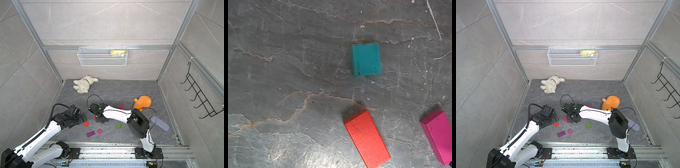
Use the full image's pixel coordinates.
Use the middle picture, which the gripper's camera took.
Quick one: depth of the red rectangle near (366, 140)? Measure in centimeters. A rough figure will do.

17 centimeters

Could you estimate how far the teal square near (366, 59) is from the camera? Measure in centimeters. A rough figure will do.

16 centimeters

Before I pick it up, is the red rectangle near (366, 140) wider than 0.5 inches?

Yes

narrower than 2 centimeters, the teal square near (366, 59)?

No

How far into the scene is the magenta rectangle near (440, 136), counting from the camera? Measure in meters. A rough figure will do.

0.19 meters

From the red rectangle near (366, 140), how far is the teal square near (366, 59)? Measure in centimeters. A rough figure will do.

8 centimeters

